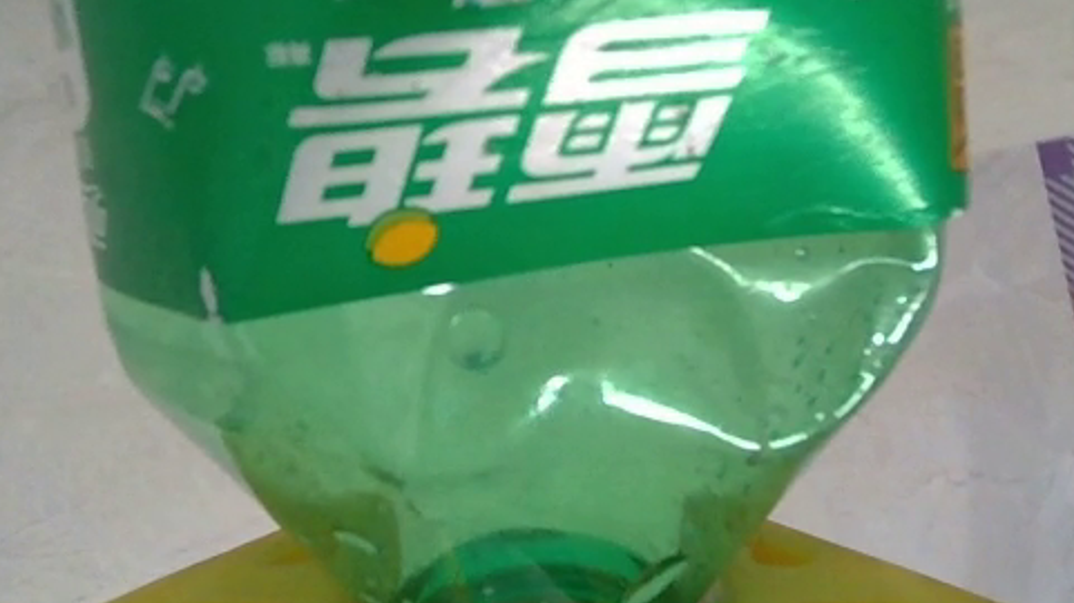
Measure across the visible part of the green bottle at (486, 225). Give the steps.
Actual span ≈ 6.1 cm
Opposite edges: (90, 225), (941, 225)
Span in the image = 941 - 90 = 851 px
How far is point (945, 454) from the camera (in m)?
0.502
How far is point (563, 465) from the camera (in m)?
0.060
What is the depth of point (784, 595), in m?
0.071
